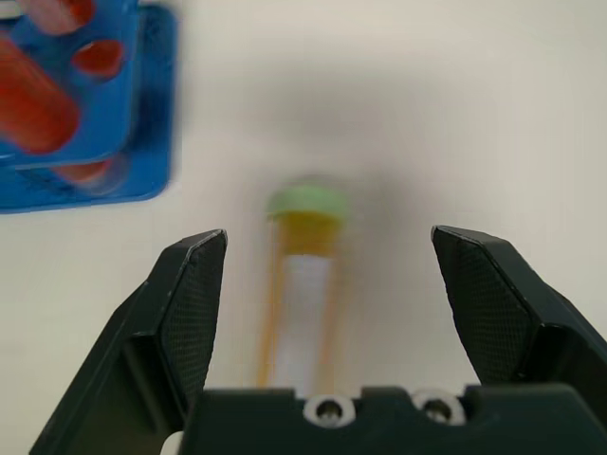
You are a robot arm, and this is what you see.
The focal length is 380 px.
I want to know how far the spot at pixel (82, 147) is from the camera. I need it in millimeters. Approx. 149 mm
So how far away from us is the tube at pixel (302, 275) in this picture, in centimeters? Approx. 16.1 cm
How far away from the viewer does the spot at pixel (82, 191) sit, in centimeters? Approx. 18.3 cm
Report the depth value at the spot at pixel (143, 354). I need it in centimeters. Approx. 6.1 cm
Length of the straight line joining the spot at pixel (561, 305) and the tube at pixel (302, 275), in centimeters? Approx. 10.7 cm
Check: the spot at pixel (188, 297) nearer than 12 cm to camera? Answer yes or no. Yes
